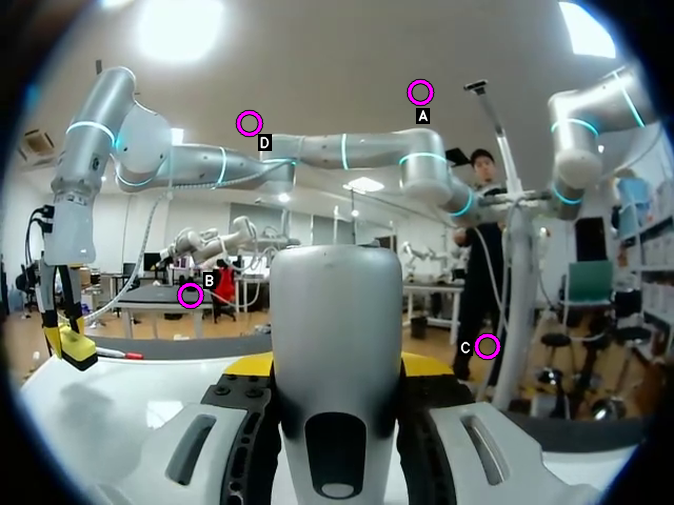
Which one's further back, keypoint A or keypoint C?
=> Keypoint C.
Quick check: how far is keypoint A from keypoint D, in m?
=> 1.94 metres.
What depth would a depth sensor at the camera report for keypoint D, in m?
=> 2.13 metres.
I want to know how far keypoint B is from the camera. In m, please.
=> 1.27 metres.
